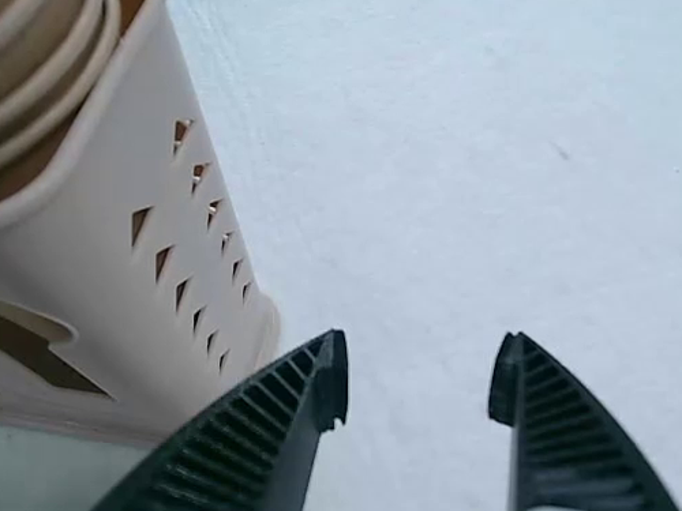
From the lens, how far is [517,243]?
26.9 centimetres

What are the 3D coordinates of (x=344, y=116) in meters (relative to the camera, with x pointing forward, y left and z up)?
(0.316, -0.002, 0.071)

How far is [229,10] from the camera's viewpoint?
365mm

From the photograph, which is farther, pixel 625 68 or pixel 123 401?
pixel 625 68

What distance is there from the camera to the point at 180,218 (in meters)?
0.155

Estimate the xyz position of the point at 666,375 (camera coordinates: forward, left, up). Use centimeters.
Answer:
(23.3, -12.5, -4.6)

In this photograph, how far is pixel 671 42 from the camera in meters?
0.322

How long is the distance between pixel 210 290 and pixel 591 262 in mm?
165

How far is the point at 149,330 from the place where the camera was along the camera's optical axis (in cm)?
15.4

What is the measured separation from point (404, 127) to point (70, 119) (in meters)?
0.216

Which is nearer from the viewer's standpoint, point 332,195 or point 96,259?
point 96,259

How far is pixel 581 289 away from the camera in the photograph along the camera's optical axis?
255 mm

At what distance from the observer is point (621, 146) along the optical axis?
291mm

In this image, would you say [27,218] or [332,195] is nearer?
[27,218]

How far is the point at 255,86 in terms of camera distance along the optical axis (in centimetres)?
33.3

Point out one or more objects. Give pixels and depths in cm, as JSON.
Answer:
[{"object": "basket", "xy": [115, 296], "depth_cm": 13.6}]

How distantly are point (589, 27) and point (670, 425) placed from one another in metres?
0.216

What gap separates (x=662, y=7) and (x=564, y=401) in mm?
317
